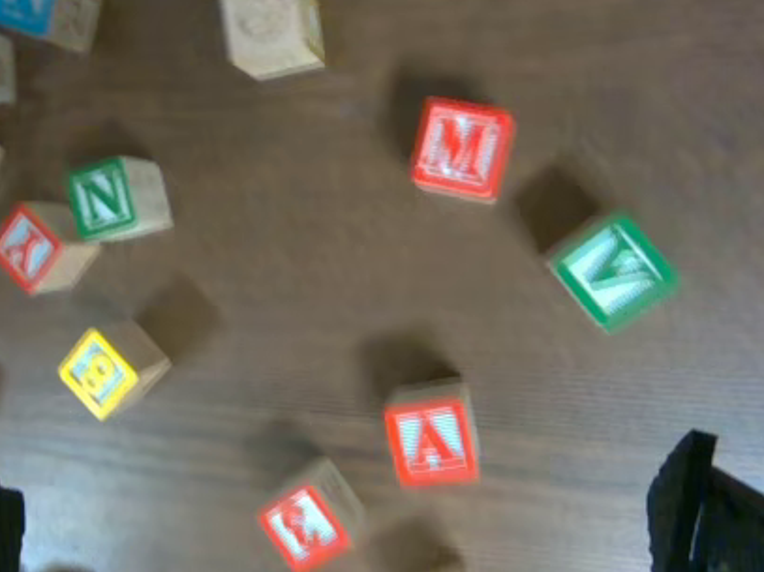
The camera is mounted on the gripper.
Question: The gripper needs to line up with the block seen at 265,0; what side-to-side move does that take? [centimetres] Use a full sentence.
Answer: To line the gripper up with the block seen at 265,0, it needs to move 1.6 centimetres left.

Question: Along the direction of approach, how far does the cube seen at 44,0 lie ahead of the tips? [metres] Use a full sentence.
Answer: The gripper's remaining advance to be level with the cube seen at 44,0 is 0.214 metres.

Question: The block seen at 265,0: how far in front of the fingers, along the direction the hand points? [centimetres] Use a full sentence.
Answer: The approach depth from the fingertips to the block seen at 265,0 is about 18.3 centimetres.

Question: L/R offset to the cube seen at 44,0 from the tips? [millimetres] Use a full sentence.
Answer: Lining my fingers up with the cube seen at 44,0 takes a sideways move of 113 millimetres left.

